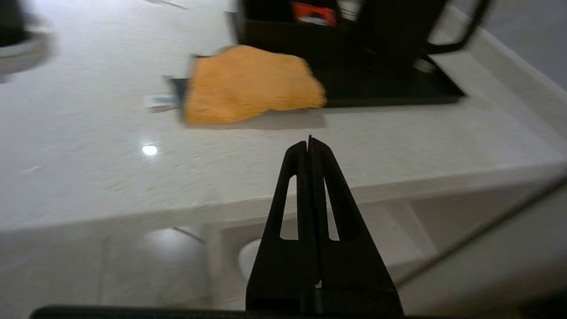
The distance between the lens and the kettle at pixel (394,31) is 421 mm.
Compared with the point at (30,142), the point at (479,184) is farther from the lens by 98 mm.
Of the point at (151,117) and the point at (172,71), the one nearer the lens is the point at (151,117).
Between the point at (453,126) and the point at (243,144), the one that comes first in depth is the point at (243,144).
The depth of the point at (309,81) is 355 mm.
